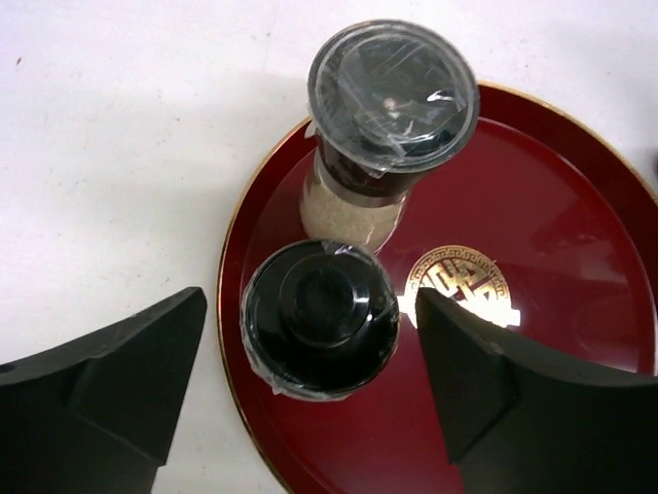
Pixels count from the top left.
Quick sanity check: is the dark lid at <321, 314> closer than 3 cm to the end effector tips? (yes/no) no
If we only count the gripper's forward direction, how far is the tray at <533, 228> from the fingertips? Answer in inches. approx. 4.3 in
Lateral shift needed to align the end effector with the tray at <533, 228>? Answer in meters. right 0.153 m
